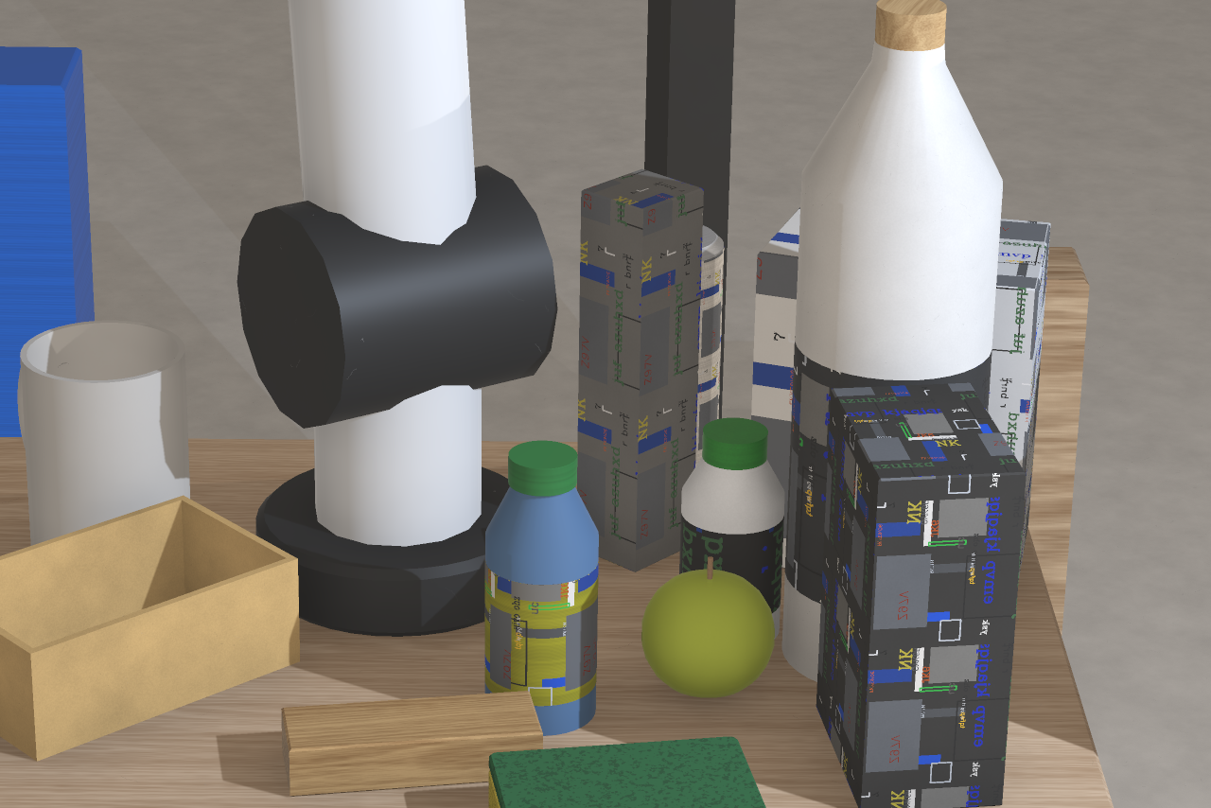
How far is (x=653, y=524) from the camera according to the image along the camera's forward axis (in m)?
1.63

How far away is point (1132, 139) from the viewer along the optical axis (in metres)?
4.72

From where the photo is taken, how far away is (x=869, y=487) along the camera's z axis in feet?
4.53

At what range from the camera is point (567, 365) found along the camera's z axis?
393.4cm

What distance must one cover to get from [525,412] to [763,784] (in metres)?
2.37

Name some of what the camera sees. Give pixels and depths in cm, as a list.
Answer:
- box [919, 595]: 138.7 cm
- block [403, 741]: 143.0 cm

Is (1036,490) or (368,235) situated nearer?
(368,235)

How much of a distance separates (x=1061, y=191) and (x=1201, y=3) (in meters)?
0.95

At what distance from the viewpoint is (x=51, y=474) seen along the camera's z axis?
1.58 meters

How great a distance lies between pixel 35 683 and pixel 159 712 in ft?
0.24

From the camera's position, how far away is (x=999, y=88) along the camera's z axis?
4.92 metres

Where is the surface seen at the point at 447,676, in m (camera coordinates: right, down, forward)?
(-0.072, 0.124, 1.534)

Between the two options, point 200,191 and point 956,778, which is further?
point 200,191

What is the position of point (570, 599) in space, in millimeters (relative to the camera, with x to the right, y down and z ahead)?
(-15, 85, 1461)

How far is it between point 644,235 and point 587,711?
22.8 centimetres

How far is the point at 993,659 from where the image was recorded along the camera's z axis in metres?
1.41

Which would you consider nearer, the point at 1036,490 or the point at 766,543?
the point at 766,543

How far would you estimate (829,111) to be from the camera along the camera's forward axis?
481.1cm
